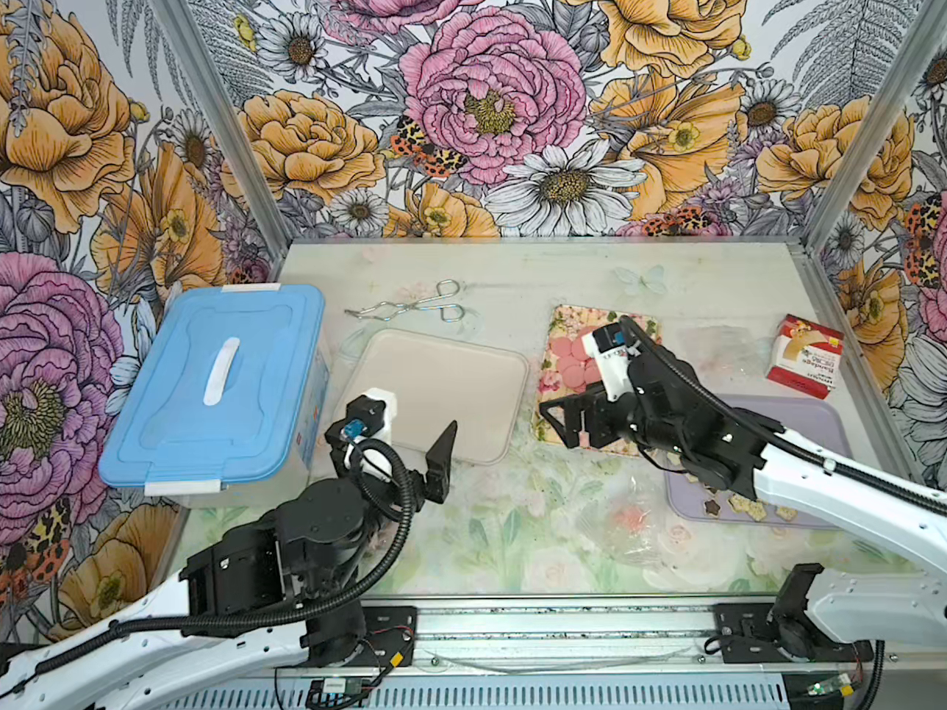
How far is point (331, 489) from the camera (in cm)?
48.8
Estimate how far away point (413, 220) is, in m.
1.256
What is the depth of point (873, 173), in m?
1.074
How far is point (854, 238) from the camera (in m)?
1.137
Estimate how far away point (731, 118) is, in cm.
105.4
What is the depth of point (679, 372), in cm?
52.2
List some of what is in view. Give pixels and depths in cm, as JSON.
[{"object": "bag of mixed snacks", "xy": [624, 526], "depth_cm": 81.0}, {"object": "blue lidded storage box", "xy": [228, 404], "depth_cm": 78.8}, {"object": "red white small box", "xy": [806, 355], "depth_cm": 100.2}, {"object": "metal scissors", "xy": [445, 290], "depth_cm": 115.6}]
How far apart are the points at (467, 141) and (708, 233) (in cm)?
59.2
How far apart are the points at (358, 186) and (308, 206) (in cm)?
12.7
